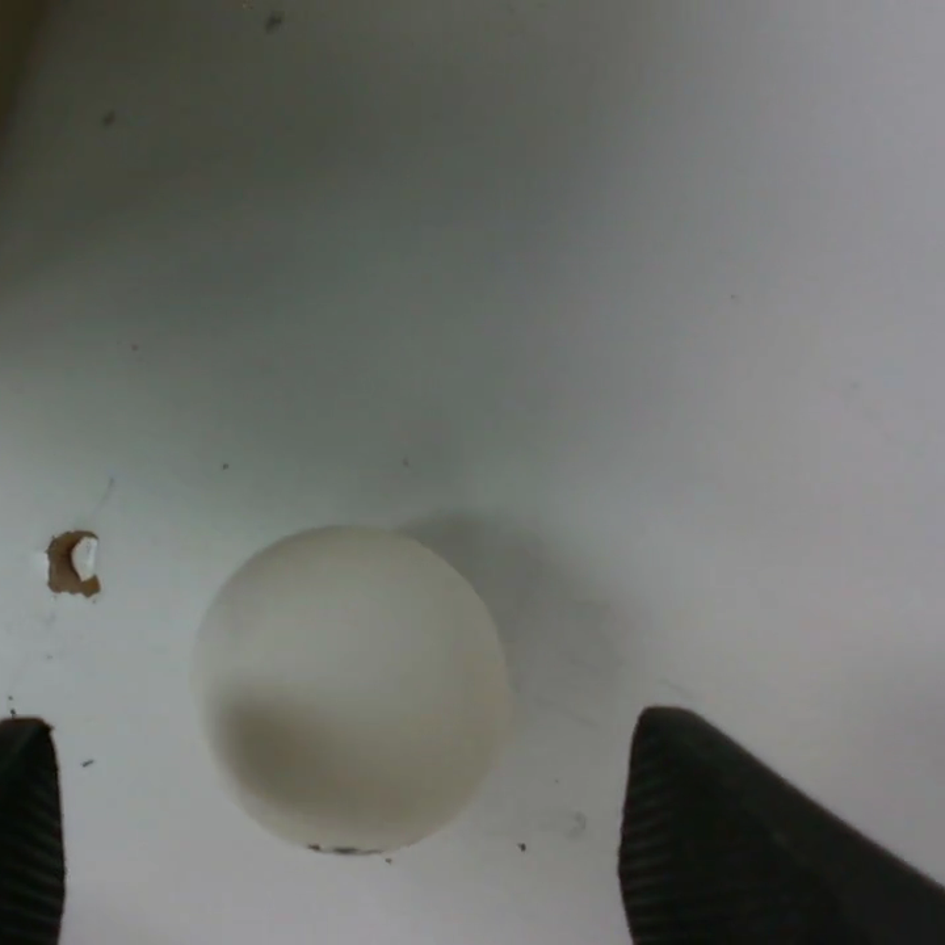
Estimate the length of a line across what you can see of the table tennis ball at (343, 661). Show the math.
True size: about 4.1 cm
Endpoints: (301, 533), (404, 844)
Size in pixels = sqrt((404 - 301)^2 + (844 - 533)^2) = 328 px
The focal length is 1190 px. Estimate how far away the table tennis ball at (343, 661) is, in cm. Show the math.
Depth = focal length * true size / size in pixels = 1190 * 4.1 / 328 = 14.9 cm
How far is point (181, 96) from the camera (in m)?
0.182
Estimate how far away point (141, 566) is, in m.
0.175
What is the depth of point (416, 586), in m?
0.145
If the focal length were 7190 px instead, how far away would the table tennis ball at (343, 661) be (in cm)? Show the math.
Depth = focal length * true size / size in pixels = 7190 * 4.1 / 328 = 89.9 cm
